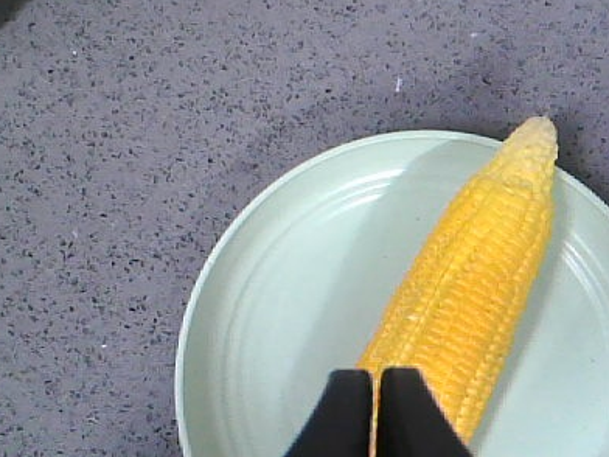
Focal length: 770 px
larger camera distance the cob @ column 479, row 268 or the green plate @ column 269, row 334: green plate
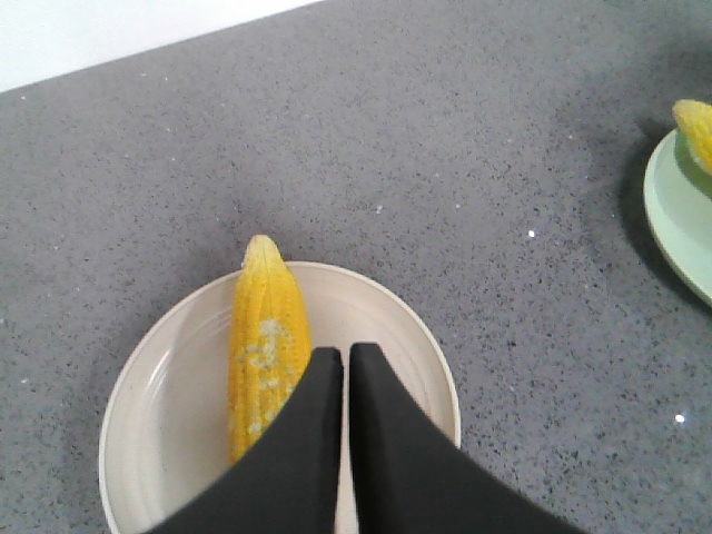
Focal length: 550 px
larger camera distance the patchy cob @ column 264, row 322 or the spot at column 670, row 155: spot at column 670, row 155
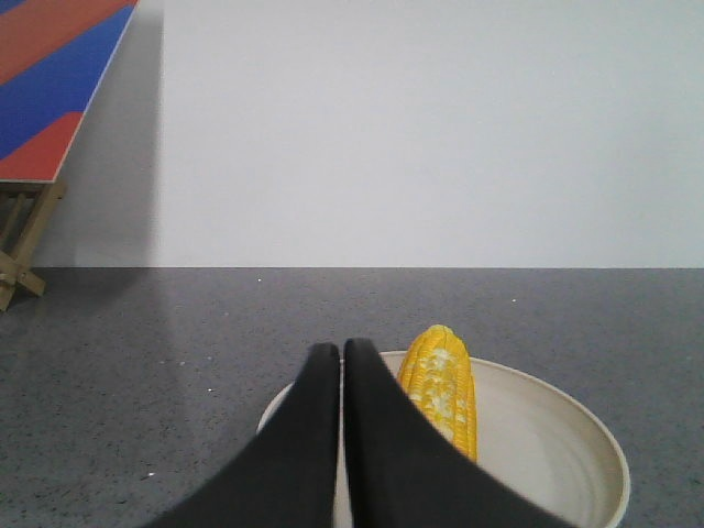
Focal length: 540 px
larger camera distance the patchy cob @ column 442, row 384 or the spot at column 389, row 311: spot at column 389, row 311
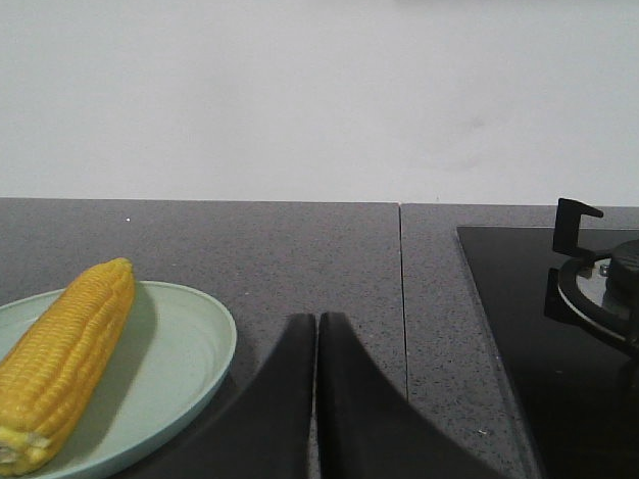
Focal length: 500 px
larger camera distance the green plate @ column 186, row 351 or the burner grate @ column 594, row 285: burner grate
